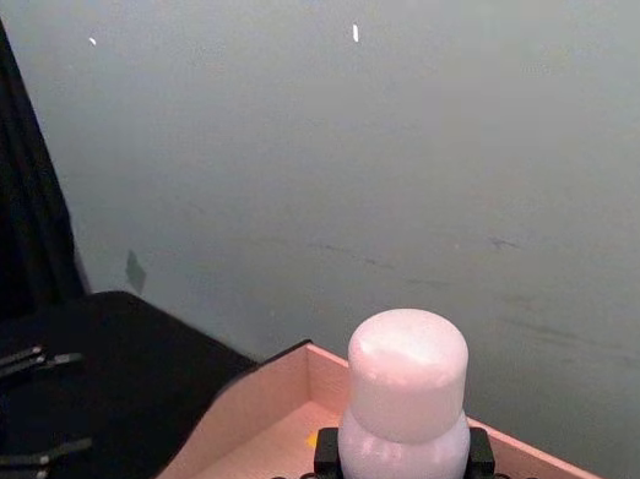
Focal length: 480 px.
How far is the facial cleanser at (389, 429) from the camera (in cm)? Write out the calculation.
True span ≈ 3.9 cm
Edges: (338, 430), (468, 428)
Apparent span = √((468 − 338)² + (430 − 428)²) = 130 px
Depth = focal length × true span ÷ apparent span = 480 × 3.9 ÷ 130 = 14.4 cm
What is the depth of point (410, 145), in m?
0.37
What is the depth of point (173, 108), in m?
0.55
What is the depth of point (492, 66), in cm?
30.9
